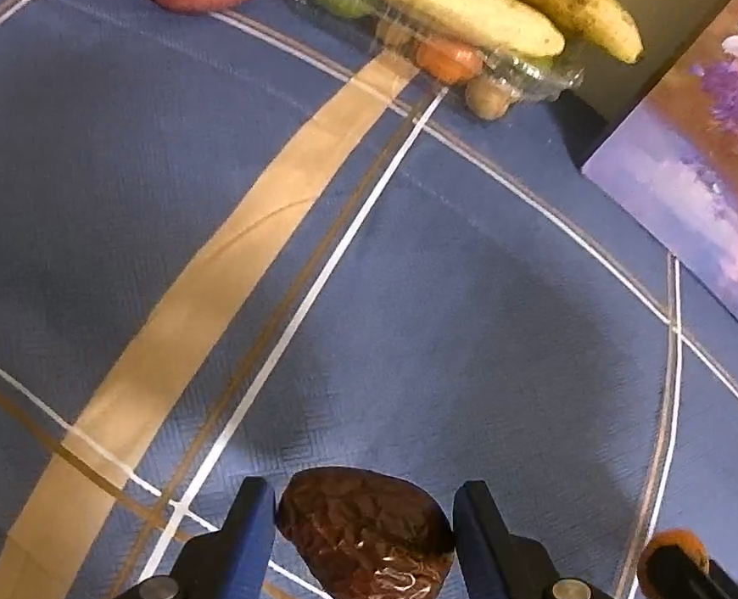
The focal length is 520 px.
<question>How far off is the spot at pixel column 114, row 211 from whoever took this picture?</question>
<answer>Roughly 183 mm</answer>
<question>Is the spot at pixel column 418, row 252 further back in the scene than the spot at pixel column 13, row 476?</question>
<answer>Yep</answer>
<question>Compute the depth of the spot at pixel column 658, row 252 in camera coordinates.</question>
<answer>Roughly 318 mm</answer>
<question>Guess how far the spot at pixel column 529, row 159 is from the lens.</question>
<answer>Roughly 298 mm</answer>
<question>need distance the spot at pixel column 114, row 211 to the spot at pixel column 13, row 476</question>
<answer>Roughly 104 mm</answer>
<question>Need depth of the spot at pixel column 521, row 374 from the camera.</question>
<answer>Roughly 221 mm</answer>
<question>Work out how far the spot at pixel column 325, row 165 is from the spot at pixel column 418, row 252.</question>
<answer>Roughly 58 mm</answer>
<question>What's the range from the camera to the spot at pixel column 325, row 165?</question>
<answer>Roughly 231 mm</answer>
